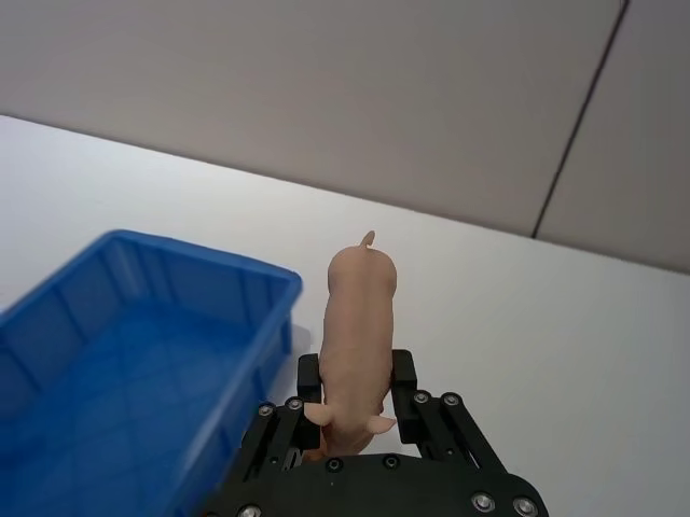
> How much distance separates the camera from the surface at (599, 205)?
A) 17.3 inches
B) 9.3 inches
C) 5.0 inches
A)
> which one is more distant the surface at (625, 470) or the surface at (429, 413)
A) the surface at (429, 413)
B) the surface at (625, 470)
B)
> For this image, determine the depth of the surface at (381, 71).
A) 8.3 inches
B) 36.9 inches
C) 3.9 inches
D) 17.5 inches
D)
